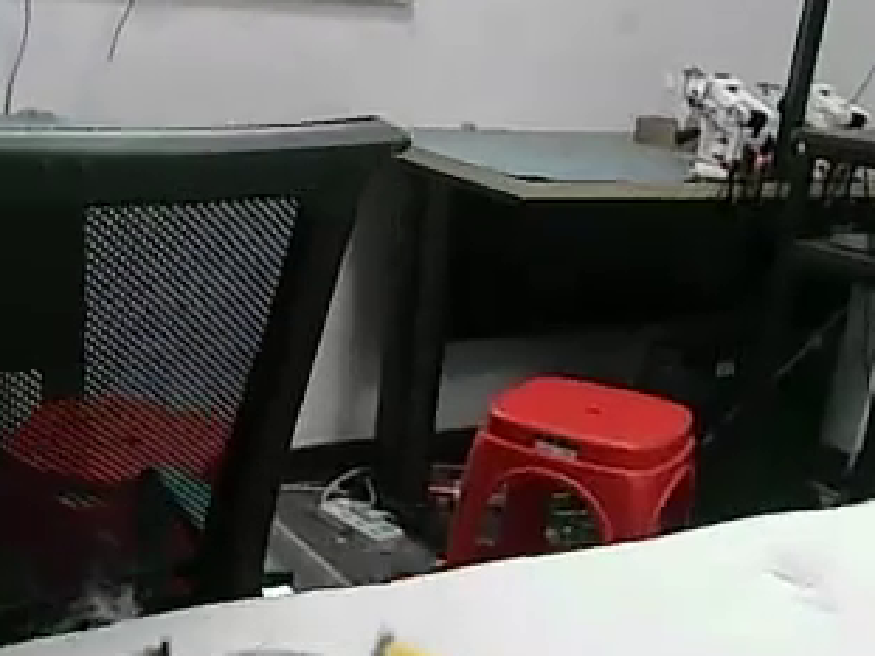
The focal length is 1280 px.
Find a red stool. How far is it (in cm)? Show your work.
Position in the image: (611, 446)
Edge pixels: (464, 476), (692, 443)
Apparent size = sqrt((692 - 464)**2 + (476 - 443)**2) = 230 px
True size ~ 31.4 cm
Depth = focal length * true size / apparent size = 1280 * 31.4 / 230 = 174.7 cm
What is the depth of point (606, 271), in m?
2.414
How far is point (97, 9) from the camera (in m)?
2.124
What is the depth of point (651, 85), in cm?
263.4
